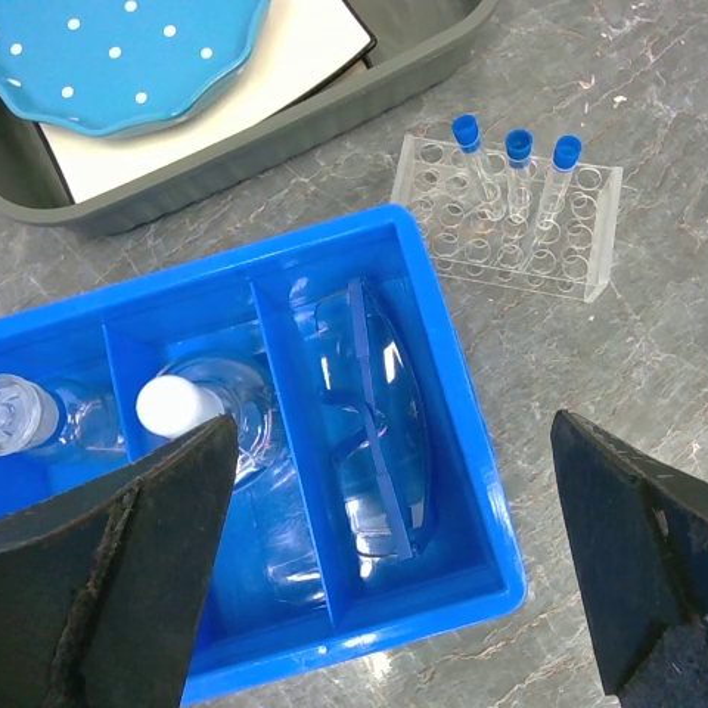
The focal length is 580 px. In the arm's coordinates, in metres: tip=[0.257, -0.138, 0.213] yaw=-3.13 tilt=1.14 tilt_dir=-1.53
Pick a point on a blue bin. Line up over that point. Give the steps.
Blue bin: pixel (247, 298)
Where the gripper would land: (418, 472)
Offset right in the image ≈ -0.094 m
Offset up in the image ≈ 0.094 m
Image right, in the arm's axes = (cos(yaw), sin(yaw)) = (cos(-3.13), sin(-3.13)) = (-1.000, -0.012)
Image up, in the arm's axes = (-sin(yaw), cos(yaw)) = (0.012, -1.000)
Move = offset right · image right + offset up · image up = -0.094 · (-1.000, -0.012) + 0.094 · (0.012, -1.000) = (0.095, -0.093) m
Target = tip + move = (0.257, -0.138) + (0.095, -0.093) = (0.352, -0.231) m
Distance to move = √(0.095² + (-0.093)²) = 0.133 m
Already lined up (within 0.02 m)? 0.133 ≥ 0.02, so no
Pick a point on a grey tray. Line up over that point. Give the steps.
Grey tray: pixel (403, 33)
Where the gripper would land: (418, 472)
Offset right in the image ≈ -0.007 m
Offset up in the image ≈ 0.300 m
Image right, in the arm's axes = (cos(yaw), sin(yaw)) = (cos(-3.13), sin(-3.13)) = (-1.000, -0.012)
Image up, in the arm's axes = (-sin(yaw), cos(yaw)) = (0.012, -1.000)
Move = offset right · image right + offset up · image up = -0.007 · (-1.000, -0.012) + 0.300 · (0.012, -1.000) = (0.011, -0.300) m
Target = tip + move = (0.257, -0.138) + (0.011, -0.300) = (0.268, -0.438) m
Distance to move = √(0.011² + (-0.300)²) = 0.300 m
Already lined up (within 0.02 m)? 0.300 ≥ 0.02, so no
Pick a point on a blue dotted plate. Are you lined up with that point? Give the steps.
Blue dotted plate: pixel (99, 67)
Where the gripper would land: (418, 472)
Offset right in the image ≈ -0.193 m
Offset up in the image ≈ 0.246 m
Image right, in the arm's axes = (cos(yaw), sin(yaw)) = (cos(-3.13), sin(-3.13)) = (-1.000, -0.012)
Image up, in the arm's axes = (-sin(yaw), cos(yaw)) = (0.012, -1.000)
Move = offset right · image right + offset up · image up = -0.193 · (-1.000, -0.012) + 0.246 · (0.012, -1.000) = (0.196, -0.244) m
Target = tip + move = (0.257, -0.138) + (0.196, -0.244) = (0.453, -0.382) m
Distance to move = √(0.196² + (-0.244)²) = 0.313 m
Lined up (within 0.02 m)? 0.313 ≥ 0.02, so no
